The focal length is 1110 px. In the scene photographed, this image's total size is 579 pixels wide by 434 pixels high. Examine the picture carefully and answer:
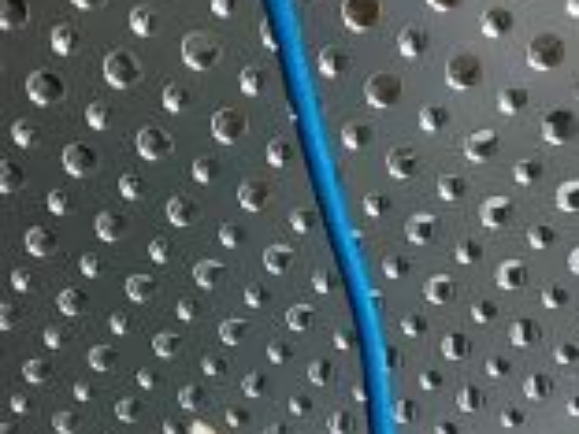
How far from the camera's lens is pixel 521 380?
0.318m

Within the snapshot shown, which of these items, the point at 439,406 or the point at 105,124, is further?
the point at 439,406

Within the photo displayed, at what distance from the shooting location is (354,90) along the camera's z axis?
278mm

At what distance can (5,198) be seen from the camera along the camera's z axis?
30.4 centimetres

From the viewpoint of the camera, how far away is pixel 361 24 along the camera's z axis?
0.892 ft

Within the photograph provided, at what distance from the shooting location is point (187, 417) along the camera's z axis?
0.335 metres

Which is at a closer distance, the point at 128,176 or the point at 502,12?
the point at 502,12

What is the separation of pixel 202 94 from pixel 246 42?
0.018 m

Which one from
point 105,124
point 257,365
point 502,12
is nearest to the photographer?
point 502,12

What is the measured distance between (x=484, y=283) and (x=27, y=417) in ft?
0.470

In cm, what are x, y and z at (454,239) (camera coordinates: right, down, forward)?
(4.4, 0.6, 29.7)

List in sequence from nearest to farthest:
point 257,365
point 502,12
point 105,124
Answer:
point 502,12 < point 105,124 < point 257,365

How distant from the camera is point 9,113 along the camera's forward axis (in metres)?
0.291

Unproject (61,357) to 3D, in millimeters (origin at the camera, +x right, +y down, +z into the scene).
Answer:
(-66, 41, 328)

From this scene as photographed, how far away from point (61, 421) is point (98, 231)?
0.071 metres

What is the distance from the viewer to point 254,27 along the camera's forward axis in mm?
273

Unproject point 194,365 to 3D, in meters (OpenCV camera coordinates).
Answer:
(-0.028, 0.043, 0.326)

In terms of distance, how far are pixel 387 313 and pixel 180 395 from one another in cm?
6.9

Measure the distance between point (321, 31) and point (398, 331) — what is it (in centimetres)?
9.0

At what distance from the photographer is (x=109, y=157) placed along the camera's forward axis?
0.294 meters

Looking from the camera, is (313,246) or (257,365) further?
(257,365)

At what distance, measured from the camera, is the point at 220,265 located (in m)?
0.308

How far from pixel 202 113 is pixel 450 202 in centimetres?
6.7
